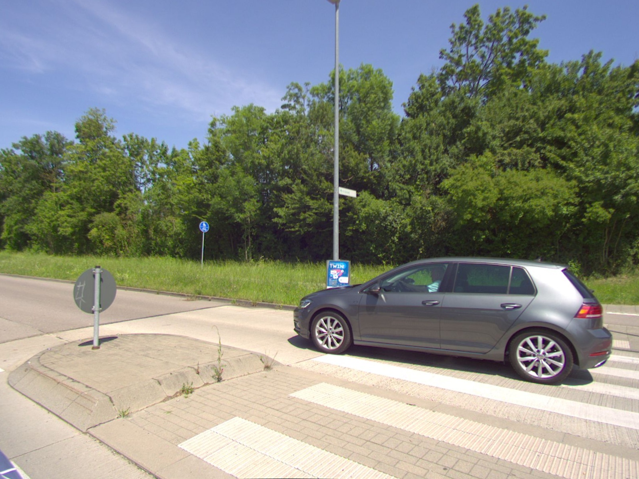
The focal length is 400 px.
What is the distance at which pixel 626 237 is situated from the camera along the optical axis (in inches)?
675

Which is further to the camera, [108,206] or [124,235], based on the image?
[108,206]

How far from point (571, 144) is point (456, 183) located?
213 inches

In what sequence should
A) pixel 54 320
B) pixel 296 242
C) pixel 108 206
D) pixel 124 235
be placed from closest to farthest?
pixel 54 320 → pixel 296 242 → pixel 124 235 → pixel 108 206

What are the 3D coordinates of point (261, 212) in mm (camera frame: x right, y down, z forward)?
(-4006, -1792, 27061)

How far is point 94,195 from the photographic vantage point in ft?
133

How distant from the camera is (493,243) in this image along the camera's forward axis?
1937 cm

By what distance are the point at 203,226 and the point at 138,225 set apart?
49.3ft

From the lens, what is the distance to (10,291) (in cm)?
1432

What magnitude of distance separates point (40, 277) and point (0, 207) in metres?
54.9

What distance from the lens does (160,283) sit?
50.7 ft

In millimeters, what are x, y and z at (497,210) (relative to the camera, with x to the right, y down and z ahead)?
(7443, -1185, 17382)

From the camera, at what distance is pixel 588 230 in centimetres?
1685

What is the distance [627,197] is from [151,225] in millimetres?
31640

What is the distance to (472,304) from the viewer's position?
499 cm

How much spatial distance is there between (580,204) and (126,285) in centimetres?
1865

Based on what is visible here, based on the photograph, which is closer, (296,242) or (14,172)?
(296,242)

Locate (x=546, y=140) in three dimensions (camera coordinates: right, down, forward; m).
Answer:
(10.67, -4.57, 19.66)

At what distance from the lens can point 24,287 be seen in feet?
52.8

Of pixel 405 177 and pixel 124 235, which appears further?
pixel 124 235

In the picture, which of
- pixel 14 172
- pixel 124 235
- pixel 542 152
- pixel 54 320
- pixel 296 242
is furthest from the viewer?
pixel 14 172

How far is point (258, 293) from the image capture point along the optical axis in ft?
39.8

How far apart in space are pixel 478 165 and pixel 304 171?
33.1 ft
